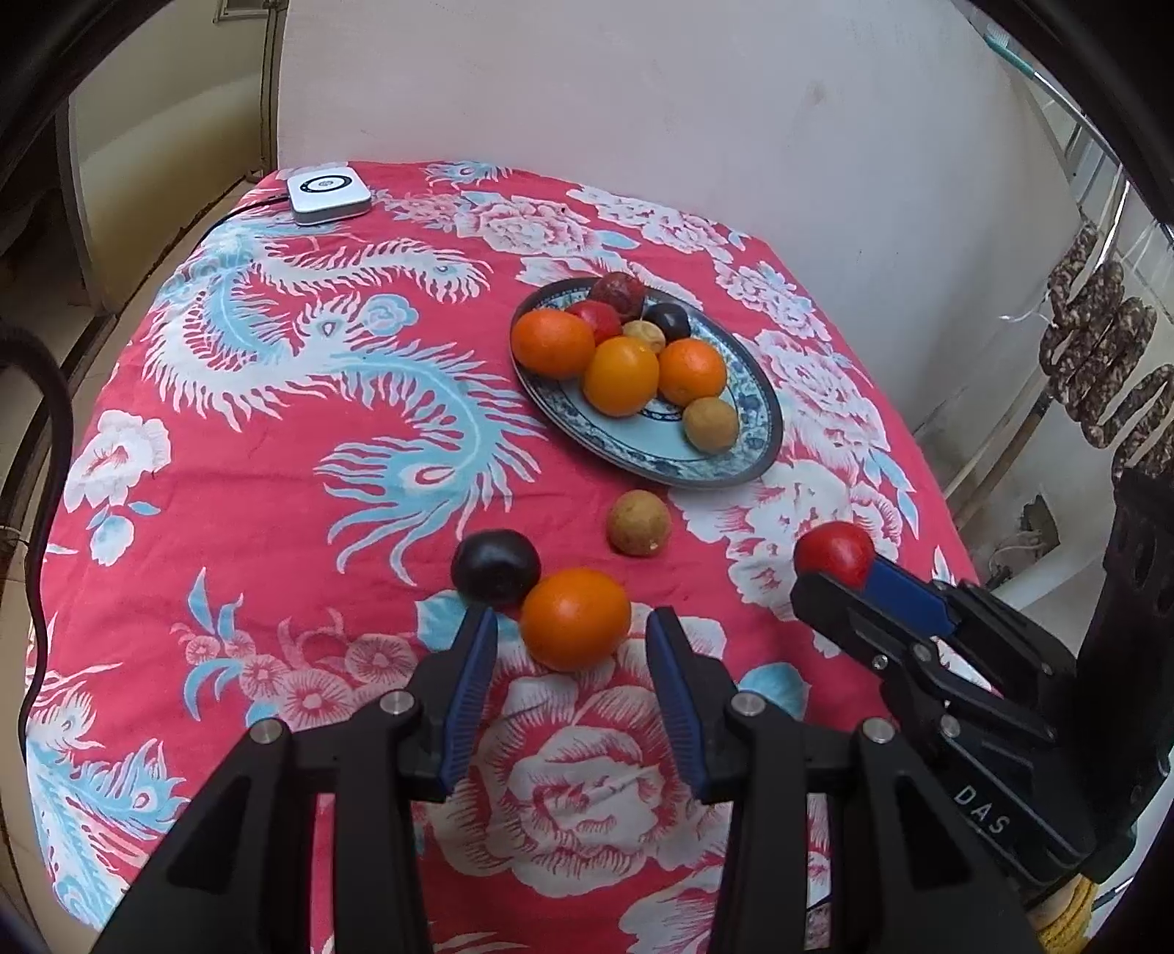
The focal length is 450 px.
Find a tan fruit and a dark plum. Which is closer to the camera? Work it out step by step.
Tan fruit: at (639, 522), depth ≈ 15.3 cm
Dark plum: at (496, 566), depth ≈ 13.1 cm
Depths: 13.1 < 15.3
Answer: dark plum
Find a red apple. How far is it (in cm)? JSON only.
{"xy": [835, 551], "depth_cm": 12.7}
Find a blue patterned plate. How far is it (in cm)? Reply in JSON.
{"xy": [742, 456], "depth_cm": 20.5}
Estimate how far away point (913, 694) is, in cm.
8.5
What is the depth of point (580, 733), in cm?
12.8
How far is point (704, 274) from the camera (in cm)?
33.2
